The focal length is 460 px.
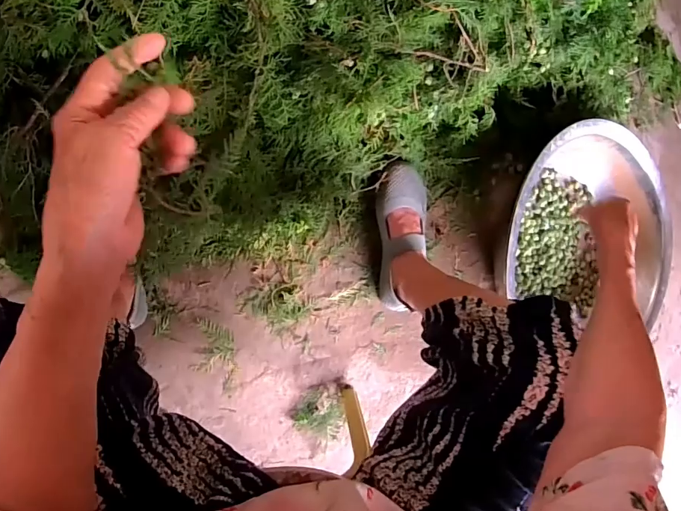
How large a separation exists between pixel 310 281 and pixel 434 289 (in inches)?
7.94

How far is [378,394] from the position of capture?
79.8 centimetres

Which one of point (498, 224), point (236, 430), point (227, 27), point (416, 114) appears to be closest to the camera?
point (227, 27)

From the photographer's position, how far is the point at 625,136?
704 mm

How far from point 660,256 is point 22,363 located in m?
1.03

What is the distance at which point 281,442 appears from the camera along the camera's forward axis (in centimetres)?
76.0

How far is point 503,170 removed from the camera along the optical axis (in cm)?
78.3

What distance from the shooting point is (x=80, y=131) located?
7.96 inches

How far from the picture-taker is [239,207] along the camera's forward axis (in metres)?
0.55

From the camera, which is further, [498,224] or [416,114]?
[498,224]

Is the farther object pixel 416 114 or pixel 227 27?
pixel 416 114

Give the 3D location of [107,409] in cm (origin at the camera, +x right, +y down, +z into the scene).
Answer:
(-17.6, 12.5, 31.2)

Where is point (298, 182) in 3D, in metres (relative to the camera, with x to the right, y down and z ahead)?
(-0.058, -0.102, 0.640)

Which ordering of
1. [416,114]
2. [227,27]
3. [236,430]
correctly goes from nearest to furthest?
[227,27] → [416,114] → [236,430]

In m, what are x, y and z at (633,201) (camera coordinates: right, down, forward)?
(0.609, -0.091, 0.797)

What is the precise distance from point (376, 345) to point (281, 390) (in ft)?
0.58

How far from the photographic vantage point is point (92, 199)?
20.1 cm

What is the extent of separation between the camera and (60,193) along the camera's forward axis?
0.20 meters

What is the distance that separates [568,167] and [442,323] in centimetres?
50.0

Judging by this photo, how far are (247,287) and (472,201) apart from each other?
1.370 feet

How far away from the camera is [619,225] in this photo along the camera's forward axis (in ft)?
1.40

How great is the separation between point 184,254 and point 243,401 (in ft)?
0.88
